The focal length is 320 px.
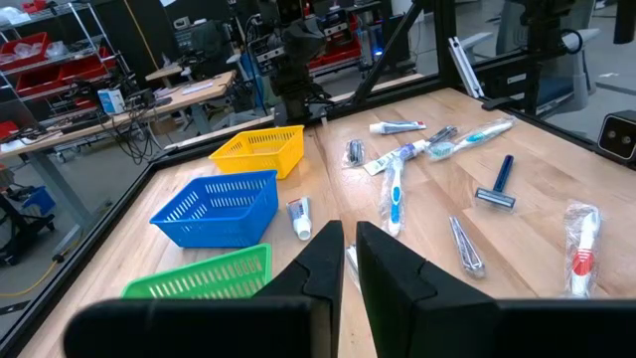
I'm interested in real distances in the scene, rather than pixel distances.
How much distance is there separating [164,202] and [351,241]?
400 millimetres

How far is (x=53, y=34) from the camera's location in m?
3.893

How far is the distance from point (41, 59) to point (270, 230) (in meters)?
5.108

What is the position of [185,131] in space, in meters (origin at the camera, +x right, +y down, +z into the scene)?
(-1.386, -0.515, 3.289)

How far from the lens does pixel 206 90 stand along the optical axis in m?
2.038

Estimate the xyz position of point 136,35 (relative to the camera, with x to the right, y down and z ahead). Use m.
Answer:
(-2.221, -1.771, 3.850)

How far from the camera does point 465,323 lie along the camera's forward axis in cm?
4.0

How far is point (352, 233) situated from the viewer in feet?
1.278

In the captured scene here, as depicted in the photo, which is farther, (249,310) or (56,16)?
(56,16)

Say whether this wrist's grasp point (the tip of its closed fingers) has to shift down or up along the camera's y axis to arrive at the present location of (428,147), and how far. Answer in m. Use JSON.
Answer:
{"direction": "up", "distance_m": 0.073}

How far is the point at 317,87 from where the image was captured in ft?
2.603

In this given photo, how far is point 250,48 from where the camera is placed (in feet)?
1.681

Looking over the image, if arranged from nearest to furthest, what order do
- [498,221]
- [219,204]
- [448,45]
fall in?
1. [498,221]
2. [219,204]
3. [448,45]

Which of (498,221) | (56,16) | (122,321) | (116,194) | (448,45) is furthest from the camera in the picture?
(56,16)

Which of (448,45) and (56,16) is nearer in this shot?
(448,45)

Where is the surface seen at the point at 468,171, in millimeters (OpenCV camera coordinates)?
(203, -14, 440)

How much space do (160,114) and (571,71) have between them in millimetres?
2235

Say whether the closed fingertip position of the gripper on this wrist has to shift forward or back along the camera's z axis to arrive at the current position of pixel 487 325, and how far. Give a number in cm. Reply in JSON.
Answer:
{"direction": "back", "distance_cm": 7.4}

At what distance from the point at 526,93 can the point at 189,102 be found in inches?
69.14

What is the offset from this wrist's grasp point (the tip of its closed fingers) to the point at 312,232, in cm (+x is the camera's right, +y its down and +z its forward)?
(-2.0, 4.5, 30.1)

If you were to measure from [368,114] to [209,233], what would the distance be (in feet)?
1.522

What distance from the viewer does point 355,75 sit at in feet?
12.427

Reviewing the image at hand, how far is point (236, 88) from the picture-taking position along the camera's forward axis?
2.417m

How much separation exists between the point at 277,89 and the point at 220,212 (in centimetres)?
33.3

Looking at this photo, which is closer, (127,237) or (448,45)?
(127,237)

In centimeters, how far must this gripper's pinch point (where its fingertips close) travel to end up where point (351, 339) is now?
19.9

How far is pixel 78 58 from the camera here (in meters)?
3.892
